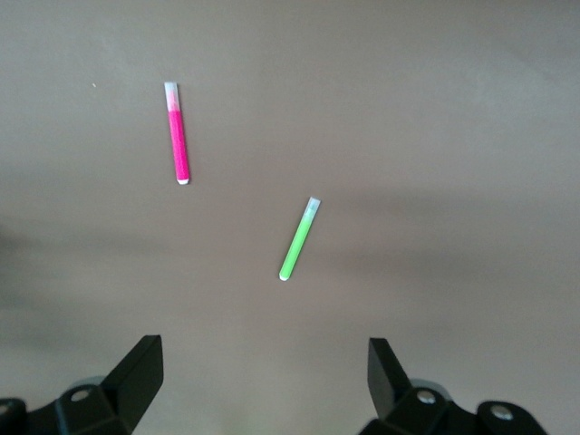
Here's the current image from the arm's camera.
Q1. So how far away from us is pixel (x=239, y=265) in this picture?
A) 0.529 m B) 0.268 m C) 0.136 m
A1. A

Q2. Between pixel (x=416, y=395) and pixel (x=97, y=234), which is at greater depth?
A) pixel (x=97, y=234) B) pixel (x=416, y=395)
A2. A

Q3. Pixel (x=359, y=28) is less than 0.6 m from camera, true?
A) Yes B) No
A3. A

